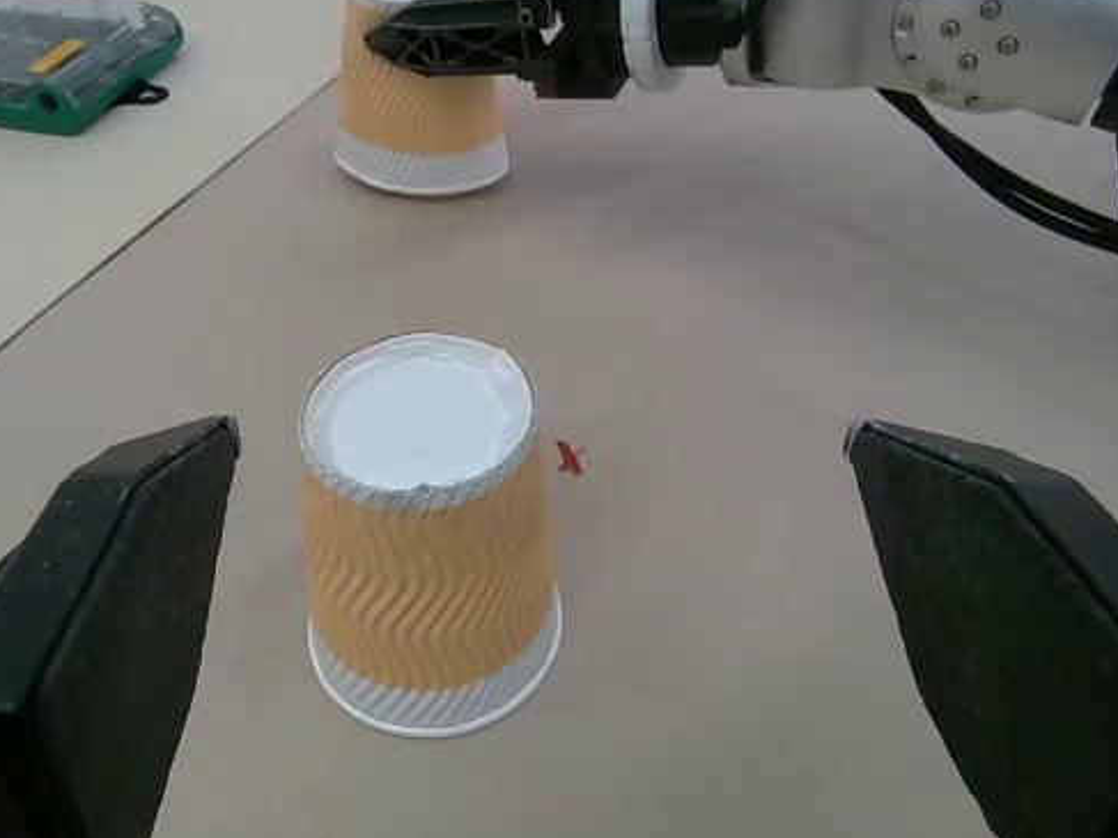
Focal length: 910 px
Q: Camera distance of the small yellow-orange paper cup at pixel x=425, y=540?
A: 186 mm
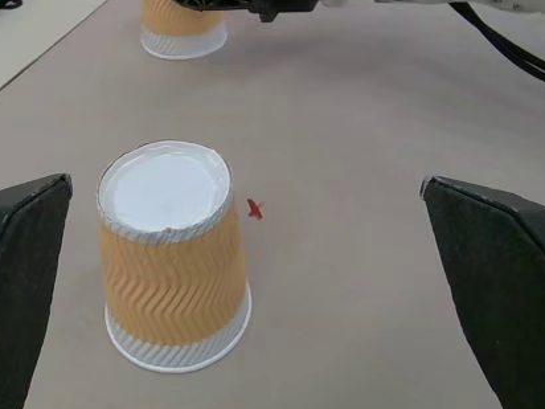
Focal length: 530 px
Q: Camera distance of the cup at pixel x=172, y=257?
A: 186 mm
